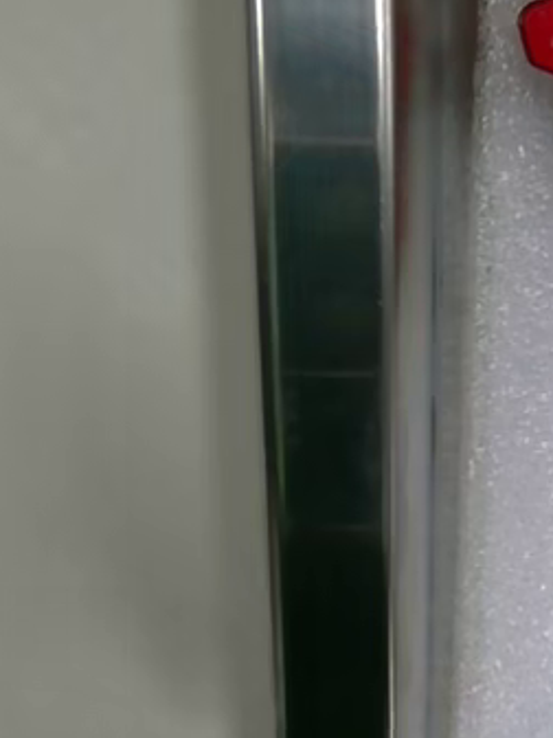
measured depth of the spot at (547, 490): 4.1 in
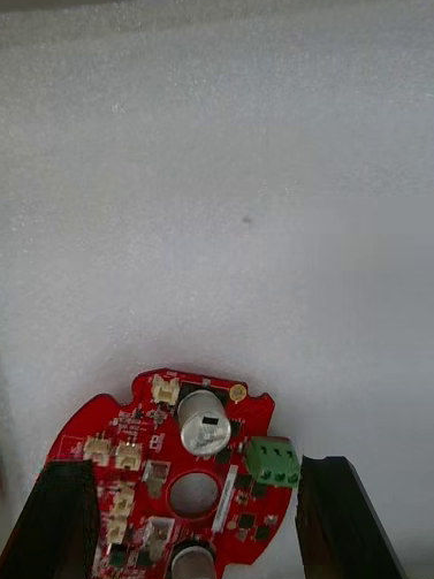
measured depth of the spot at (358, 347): 6.6 in
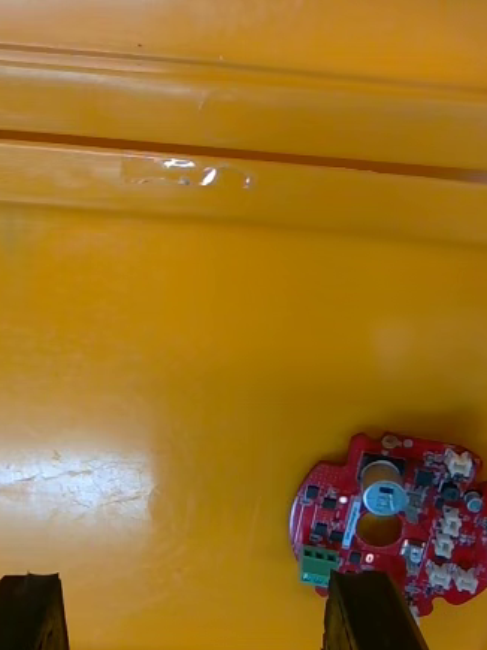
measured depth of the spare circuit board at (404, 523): 9.9 in
